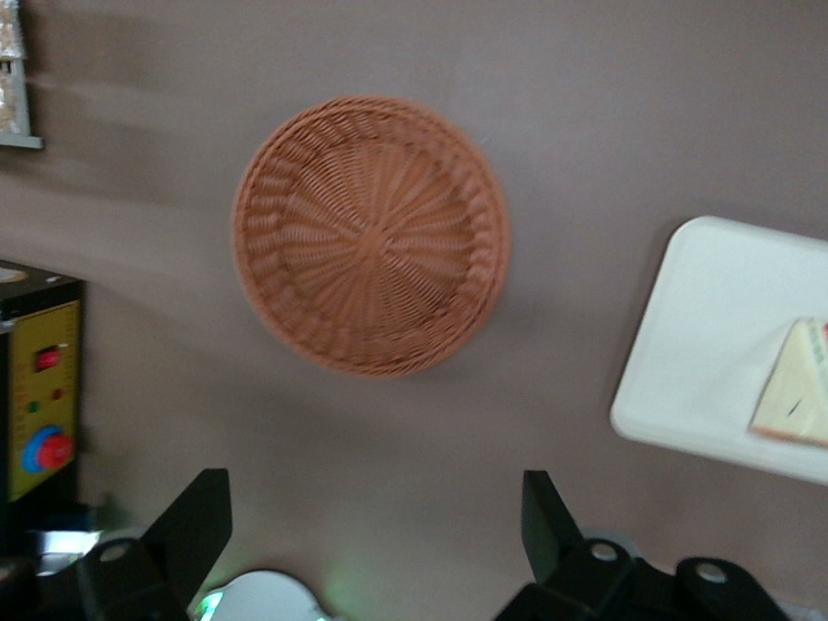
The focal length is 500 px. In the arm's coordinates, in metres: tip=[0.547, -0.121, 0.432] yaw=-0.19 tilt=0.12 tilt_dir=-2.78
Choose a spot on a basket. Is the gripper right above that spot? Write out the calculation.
Basket: pixel (371, 223)
Spot straight below the gripper: (441, 280)
Offset right in the image ≈ -0.079 m
Offset up in the image ≈ 0.064 m
Image right, in the arm's axes = (cos(yaw), sin(yaw)) = (cos(-0.19), sin(-0.19)) = (0.982, -0.189)
Image up, in the arm's axes = (-sin(yaw), cos(yaw)) = (0.189, 0.982)
Move = offset right × image right + offset up × image up = -0.079 × (0.982, -0.189) + 0.064 × (0.189, 0.982) = (-0.065, 0.078) m
New position = tip + move = (0.547, -0.121) + (-0.065, 0.078) = (0.482, -0.043) m
Length of the move = √((-0.065)² + 0.078²) = 0.102 m
Lined up (within 0.02 m)? 0.102 ≥ 0.02, so no
